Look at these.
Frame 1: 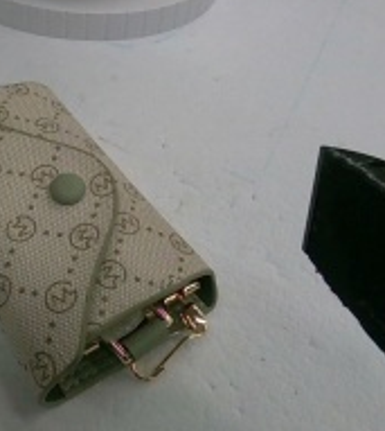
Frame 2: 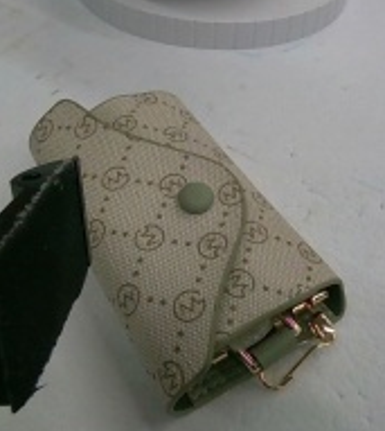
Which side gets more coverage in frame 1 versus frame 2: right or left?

Right.

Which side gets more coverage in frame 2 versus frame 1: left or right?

Left.

